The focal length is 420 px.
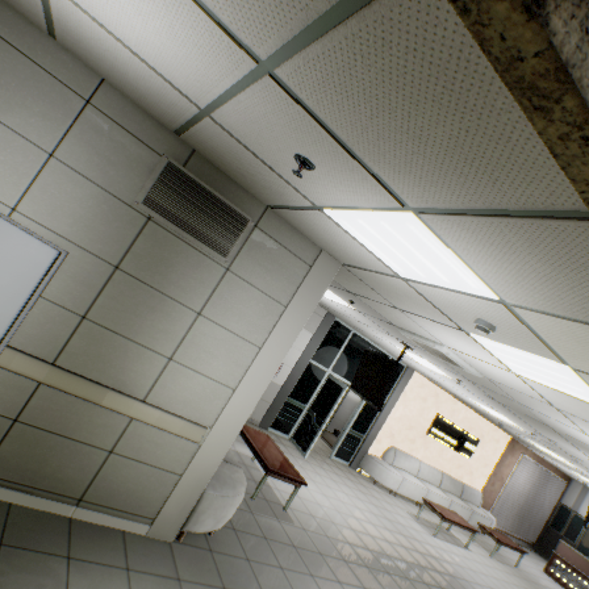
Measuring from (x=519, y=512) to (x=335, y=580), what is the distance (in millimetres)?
13988

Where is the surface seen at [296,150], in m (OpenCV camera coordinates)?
(0.01, -0.80, 2.35)

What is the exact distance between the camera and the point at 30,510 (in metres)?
3.52

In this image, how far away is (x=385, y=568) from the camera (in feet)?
21.7

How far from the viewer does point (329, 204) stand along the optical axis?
288 cm

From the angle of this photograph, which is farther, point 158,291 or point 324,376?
point 324,376

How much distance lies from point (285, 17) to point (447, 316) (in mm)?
3130

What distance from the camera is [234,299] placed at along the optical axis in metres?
4.02

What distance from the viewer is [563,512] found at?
1642 centimetres

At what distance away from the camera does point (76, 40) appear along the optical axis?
108 inches

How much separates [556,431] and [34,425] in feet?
24.2

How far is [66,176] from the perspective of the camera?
128 inches

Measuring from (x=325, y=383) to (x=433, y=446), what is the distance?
4899mm

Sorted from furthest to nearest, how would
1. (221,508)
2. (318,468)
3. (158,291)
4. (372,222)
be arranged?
(318,468), (221,508), (158,291), (372,222)

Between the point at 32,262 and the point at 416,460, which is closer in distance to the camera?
the point at 32,262

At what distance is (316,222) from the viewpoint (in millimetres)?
3501

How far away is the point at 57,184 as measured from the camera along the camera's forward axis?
322cm

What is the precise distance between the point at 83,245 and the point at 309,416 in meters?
8.35

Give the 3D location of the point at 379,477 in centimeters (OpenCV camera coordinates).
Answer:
(231, 501, 1141)

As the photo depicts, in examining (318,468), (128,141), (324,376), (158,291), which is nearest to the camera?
(128,141)

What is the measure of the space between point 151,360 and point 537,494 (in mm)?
17810

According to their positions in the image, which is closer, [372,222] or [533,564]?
[372,222]

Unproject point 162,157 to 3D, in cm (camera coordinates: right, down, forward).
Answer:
(-109, -113, 348)
